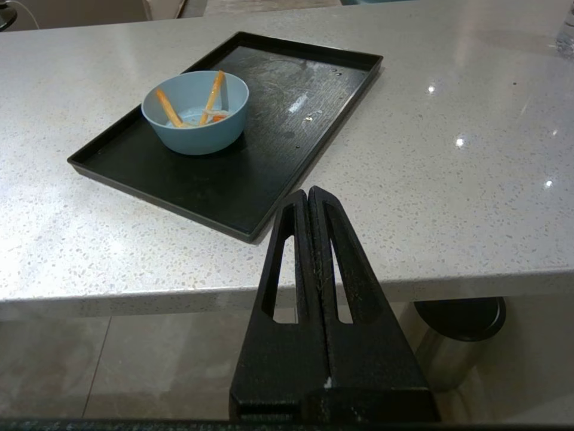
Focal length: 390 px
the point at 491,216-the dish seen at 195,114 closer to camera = point at 491,216
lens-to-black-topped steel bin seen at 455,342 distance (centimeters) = 87.0
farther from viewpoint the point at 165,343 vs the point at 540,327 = point at 165,343
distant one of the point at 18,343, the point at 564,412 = point at 18,343
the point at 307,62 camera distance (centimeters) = 55.8
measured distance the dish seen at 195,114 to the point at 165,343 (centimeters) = 91.0
